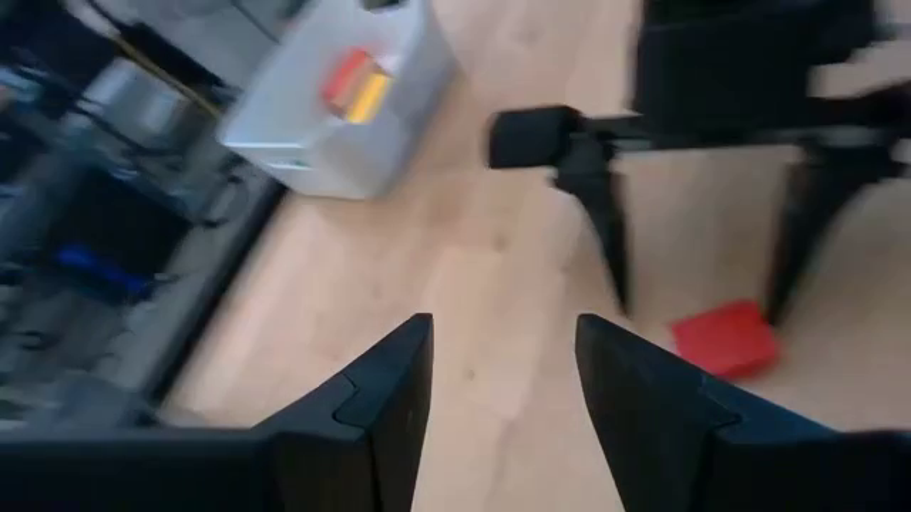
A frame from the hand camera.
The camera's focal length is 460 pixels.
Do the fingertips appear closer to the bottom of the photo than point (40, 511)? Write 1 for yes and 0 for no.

0

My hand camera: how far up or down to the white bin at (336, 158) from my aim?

9 millimetres up

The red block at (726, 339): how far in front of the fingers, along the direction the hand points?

around 85 millimetres

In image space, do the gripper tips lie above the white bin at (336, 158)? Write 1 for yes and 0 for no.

0

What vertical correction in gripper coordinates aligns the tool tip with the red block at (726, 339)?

48 millimetres down

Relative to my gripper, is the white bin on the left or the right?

left

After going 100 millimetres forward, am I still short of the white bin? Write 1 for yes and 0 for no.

1

